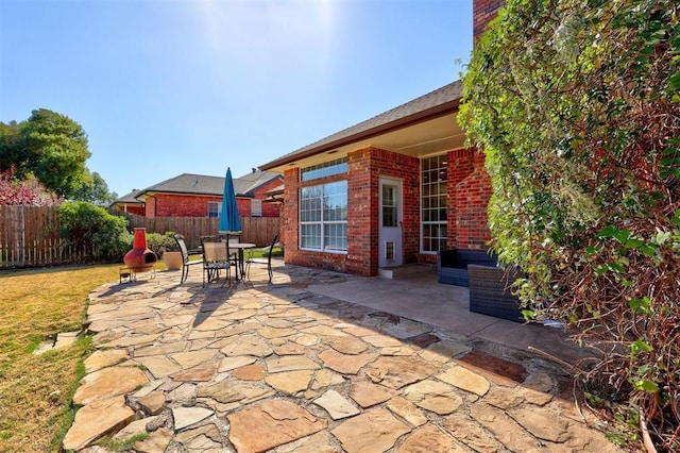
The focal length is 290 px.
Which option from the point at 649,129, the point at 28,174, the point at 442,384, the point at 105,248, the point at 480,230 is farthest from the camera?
the point at 28,174

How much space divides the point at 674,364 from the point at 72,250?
48.0 feet

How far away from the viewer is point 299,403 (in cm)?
212

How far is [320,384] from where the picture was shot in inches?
94.0

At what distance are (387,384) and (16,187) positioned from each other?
17814mm

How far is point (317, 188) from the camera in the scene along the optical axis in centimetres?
884

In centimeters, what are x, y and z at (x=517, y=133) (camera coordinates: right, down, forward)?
(115, -60, 189)

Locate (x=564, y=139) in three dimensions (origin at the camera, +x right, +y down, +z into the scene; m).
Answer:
(1.25, -0.48, 1.62)

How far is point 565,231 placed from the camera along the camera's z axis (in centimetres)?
156

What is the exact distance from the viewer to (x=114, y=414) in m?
2.01

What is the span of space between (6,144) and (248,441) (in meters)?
33.9

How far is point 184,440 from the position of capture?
175 cm

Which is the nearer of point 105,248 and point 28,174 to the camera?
point 105,248

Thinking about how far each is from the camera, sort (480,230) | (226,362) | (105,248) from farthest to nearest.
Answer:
(105,248), (480,230), (226,362)

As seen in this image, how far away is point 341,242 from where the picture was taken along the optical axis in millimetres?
8109

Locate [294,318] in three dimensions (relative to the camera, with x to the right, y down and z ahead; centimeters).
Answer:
(-64, 130, 412)

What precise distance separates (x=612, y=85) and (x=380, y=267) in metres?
6.10

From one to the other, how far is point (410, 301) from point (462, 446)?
3.17 m

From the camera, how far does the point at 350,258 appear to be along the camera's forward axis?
768 cm

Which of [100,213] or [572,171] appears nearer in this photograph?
[572,171]

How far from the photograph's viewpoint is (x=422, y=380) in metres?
2.43

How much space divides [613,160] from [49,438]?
366cm

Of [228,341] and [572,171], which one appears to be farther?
[228,341]
